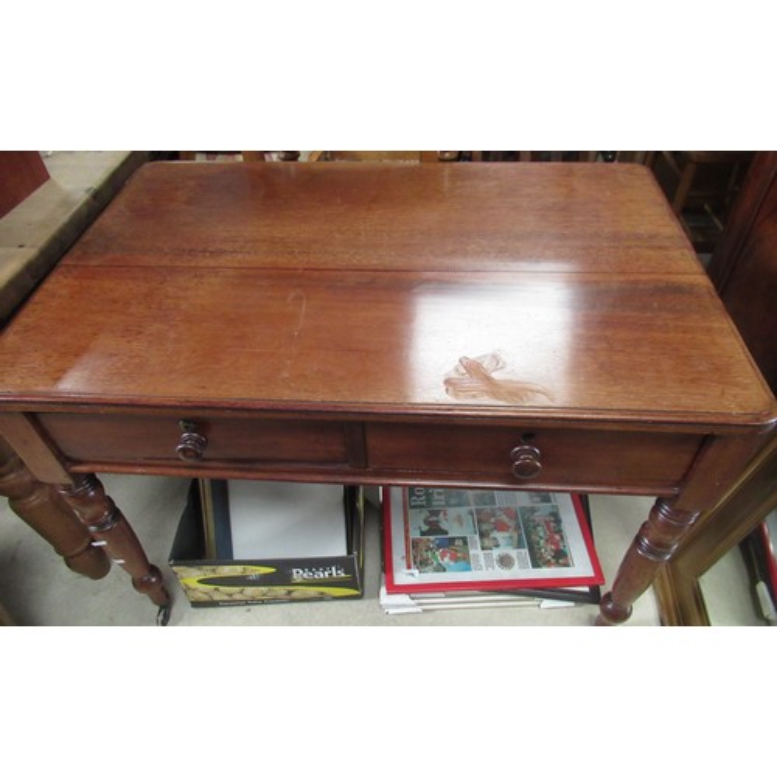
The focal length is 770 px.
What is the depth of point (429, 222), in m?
1.230
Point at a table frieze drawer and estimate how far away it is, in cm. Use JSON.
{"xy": [535, 454], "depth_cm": 105.2}
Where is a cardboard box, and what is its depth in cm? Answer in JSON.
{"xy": [261, 566], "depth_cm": 137.0}
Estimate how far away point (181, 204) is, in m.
1.278
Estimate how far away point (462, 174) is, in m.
1.328
